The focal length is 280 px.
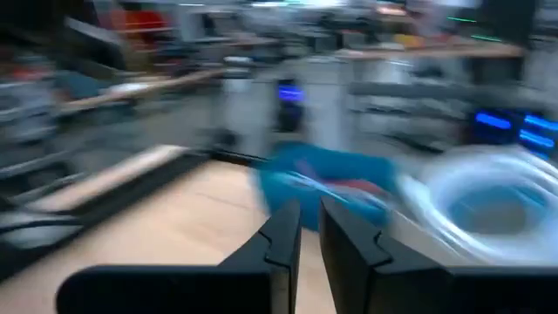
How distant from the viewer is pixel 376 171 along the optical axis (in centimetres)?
41.7

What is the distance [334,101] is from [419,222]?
2762 mm

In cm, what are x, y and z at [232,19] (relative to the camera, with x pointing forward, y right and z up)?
(321.5, -55.2, 158.5)

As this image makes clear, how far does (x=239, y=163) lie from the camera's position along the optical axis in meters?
0.58

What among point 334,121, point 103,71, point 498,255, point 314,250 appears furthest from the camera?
point 334,121

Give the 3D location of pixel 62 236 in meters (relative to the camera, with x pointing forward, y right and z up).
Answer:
(0.391, -0.306, -0.110)

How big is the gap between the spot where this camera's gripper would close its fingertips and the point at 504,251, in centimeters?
24.4

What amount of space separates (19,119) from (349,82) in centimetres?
255.9

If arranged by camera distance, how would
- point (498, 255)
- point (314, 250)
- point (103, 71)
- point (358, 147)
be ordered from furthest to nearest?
point (358, 147) > point (314, 250) > point (498, 255) > point (103, 71)

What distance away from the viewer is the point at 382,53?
2.39m

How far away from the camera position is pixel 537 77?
2.16 metres

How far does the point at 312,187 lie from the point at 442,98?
2402 mm

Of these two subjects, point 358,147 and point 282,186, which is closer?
point 282,186

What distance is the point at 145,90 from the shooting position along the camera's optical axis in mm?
2298

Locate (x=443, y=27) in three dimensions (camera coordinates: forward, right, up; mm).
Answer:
(2260, 1316, 1056)

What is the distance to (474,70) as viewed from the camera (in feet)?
7.29

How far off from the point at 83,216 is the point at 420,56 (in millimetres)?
2508

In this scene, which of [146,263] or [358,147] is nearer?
[146,263]

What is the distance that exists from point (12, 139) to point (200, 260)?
191.5 centimetres

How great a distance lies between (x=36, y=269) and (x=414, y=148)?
8.353 feet

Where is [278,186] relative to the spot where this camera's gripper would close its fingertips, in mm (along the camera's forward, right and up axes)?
(266, -13, -19)

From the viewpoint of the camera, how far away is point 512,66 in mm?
2088

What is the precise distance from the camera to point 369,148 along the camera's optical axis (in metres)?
2.54

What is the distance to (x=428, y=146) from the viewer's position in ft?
7.94

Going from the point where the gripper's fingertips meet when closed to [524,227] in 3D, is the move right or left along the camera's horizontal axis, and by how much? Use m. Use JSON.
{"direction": "right", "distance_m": 0.224}

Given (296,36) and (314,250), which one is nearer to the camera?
(314,250)

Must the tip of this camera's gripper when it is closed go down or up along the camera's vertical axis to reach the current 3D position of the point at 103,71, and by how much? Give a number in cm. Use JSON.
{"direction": "up", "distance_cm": 8.1}
